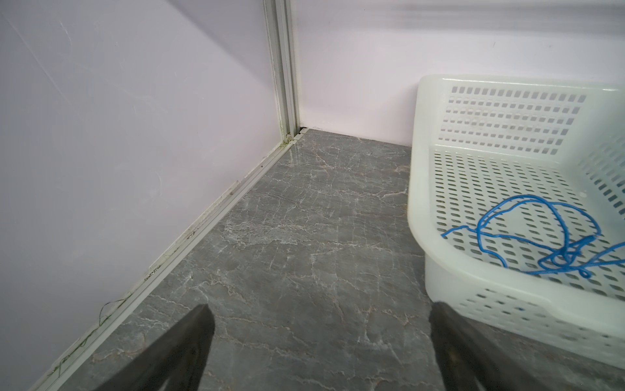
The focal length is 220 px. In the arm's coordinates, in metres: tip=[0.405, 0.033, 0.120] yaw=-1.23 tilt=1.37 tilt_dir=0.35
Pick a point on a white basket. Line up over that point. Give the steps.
White basket: at (508, 136)
Where the gripper would land: (318, 390)
Offset right in the picture ≈ 0.303 m
Offset up in the picture ≈ 0.274 m
Picture right, in the arm's axes = (cos(yaw), sin(yaw)) = (cos(-1.23), sin(-1.23)) = (0.334, -0.942)
Picture up, in the arm's axes = (-sin(yaw), cos(yaw)) = (0.942, 0.334)
Move = offset right · picture right + offset up · picture up = 0.303 · (0.334, -0.942) + 0.274 · (0.942, 0.334) = (0.359, -0.194) m
Target = tip + move = (0.405, 0.033) + (0.359, -0.194) = (0.764, -0.161) m
Distance to move = √(0.359² + (-0.194)²) = 0.408 m
Lined up to begin with (within 0.02 m)? 0.408 ≥ 0.02, so no
